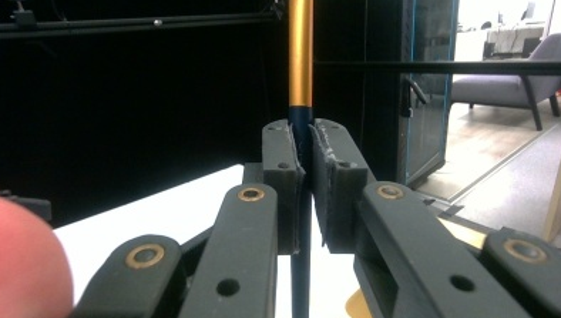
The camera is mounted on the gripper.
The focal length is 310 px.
- nearer the camera, point [43, 218] or point [222, 87]: Point [43, 218]
- camera-to-point [378, 81] distance: 1386 mm
- range point [43, 218] to point [222, 87]: 1006 mm
- closer one (point [0, 193], point [544, 274]): Point [544, 274]
- lens-to-point [557, 84] distance: 2833 mm
- point [321, 137] observed depth: 99 mm
- true distance point [378, 81] to point [321, 137]: 1397 mm
